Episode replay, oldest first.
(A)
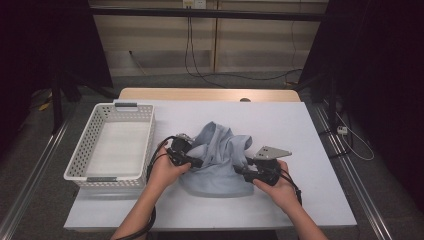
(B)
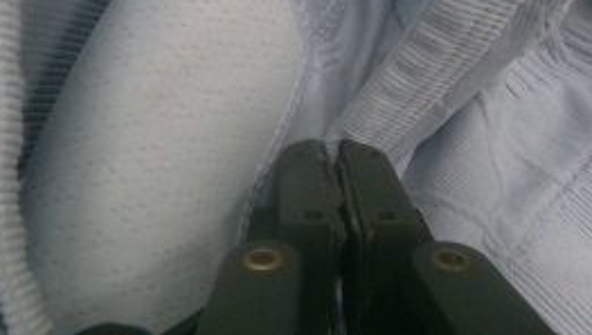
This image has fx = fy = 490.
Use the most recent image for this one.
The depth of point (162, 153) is 3.5 inches.
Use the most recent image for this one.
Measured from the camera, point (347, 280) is 3.2 inches away.
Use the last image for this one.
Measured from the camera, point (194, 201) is 3.6 inches away.
